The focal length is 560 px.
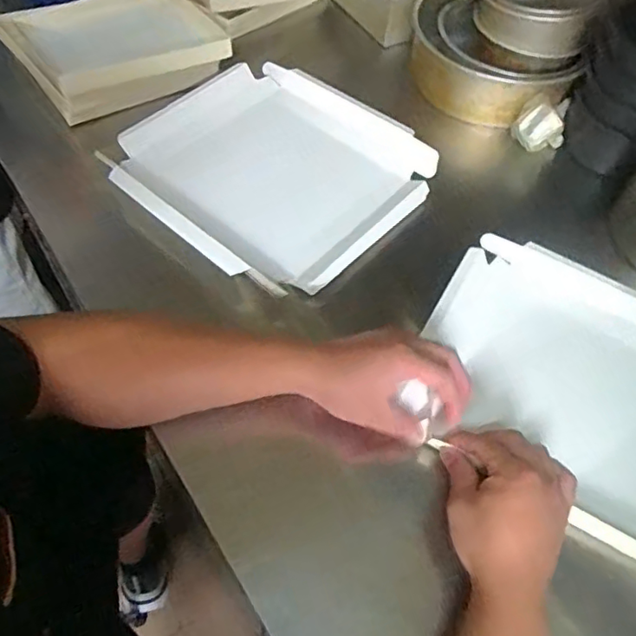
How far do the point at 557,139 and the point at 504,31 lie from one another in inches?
6.76

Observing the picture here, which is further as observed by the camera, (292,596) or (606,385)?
(606,385)

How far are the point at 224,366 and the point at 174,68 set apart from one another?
1.413ft

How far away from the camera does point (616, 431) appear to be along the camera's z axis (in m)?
0.54

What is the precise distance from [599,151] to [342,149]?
34.3cm

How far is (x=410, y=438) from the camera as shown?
491 mm

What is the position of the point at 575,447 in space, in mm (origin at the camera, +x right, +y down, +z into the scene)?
(246, 124, 532)

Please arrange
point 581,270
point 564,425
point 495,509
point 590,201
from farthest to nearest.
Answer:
point 590,201, point 581,270, point 564,425, point 495,509

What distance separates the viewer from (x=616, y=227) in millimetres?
698

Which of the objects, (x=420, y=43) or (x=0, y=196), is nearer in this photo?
(x=420, y=43)

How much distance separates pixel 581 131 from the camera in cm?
74.4

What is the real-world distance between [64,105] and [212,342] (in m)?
0.40

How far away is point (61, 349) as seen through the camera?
0.46m

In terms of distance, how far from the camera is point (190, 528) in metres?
1.17

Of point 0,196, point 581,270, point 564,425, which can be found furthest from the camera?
point 0,196

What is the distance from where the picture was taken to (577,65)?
733mm

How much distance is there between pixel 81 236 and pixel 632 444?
1.08 metres

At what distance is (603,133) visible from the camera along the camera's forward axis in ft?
2.40

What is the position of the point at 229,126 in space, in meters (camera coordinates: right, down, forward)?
(-0.118, -0.254, 0.738)

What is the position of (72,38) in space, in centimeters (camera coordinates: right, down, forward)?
(-34.4, -39.1, 78.0)

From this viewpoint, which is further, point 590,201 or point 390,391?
point 590,201

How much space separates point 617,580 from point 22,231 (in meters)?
1.09

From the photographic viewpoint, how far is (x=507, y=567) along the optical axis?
0.40m
